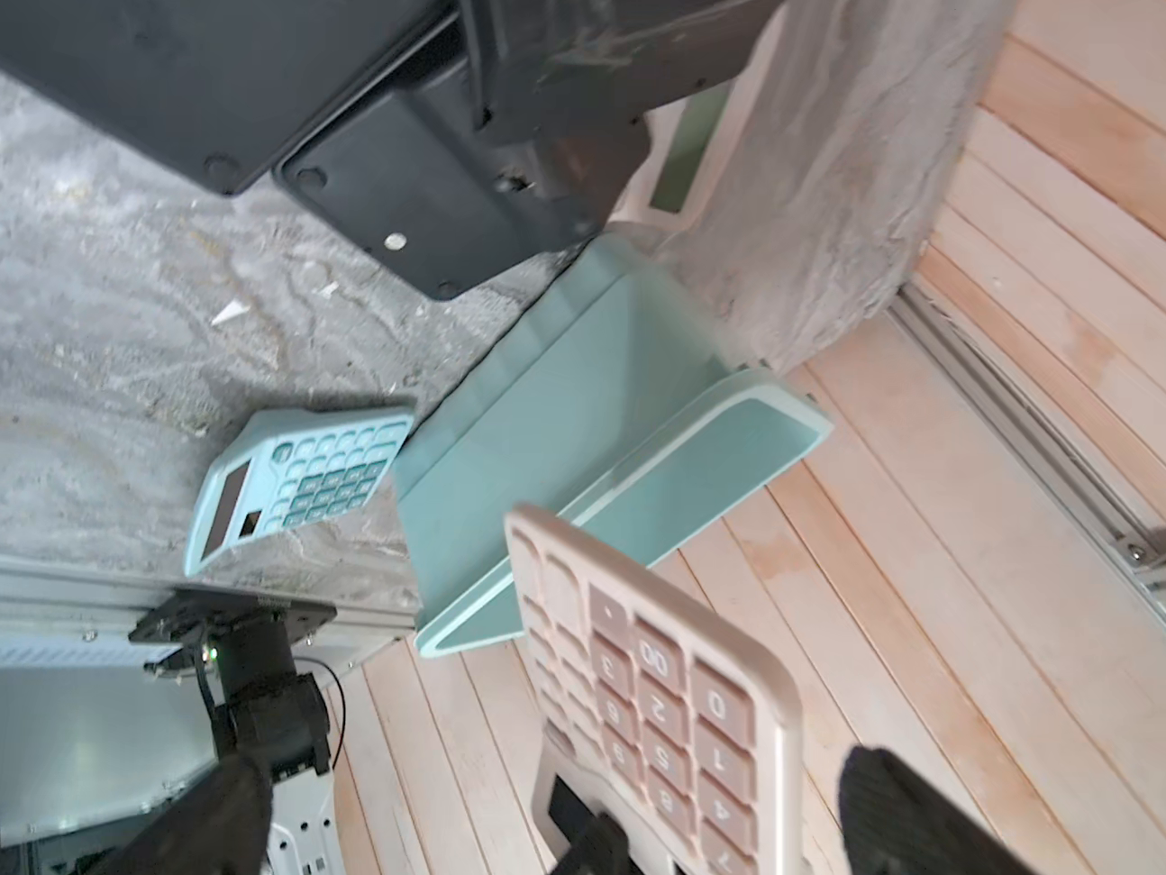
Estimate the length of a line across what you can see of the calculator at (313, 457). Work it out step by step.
Real span ≈ 14.2 cm
Edge pixels: (196, 505), (413, 417)
Apparent span = √((413 - 196)² + (505 - 417)²) = 234 px
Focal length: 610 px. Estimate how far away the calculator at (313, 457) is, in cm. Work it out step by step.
Depth = focal length × real span / apparent span = 610 × 14.2 / 234 = 37.0 cm
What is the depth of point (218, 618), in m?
0.54
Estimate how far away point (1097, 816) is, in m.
0.59
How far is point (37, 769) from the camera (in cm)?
64.6
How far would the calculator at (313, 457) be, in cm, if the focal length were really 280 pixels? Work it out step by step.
Depth = focal length × real span / apparent span = 280 × 14.2 / 234 = 17.0 cm
